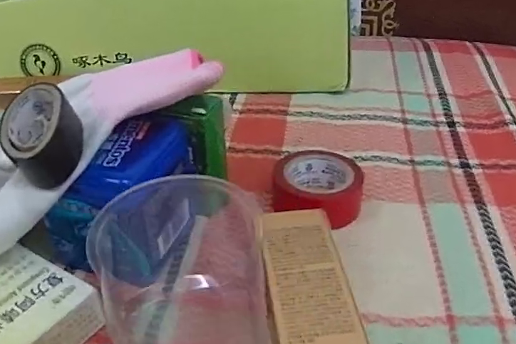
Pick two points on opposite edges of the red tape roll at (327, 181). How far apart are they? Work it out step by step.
True span ≈ 4.5 cm
Opposite edges: (274, 178), (363, 196)
Span in pixels = √((363 − 274)² + (196 − 178)²) = 91 px
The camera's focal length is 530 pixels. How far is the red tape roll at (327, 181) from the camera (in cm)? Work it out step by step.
Depth = focal length × true span ÷ span in pixels = 530 × 4.5 ÷ 91 = 26.2 cm
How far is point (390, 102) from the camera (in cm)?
35.0
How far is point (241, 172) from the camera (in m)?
0.298
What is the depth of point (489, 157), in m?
0.288
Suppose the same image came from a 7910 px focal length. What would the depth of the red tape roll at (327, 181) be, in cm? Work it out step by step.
Depth = focal length × true span ÷ span in pixels = 7910 × 4.5 ÷ 91 = 391.2 cm
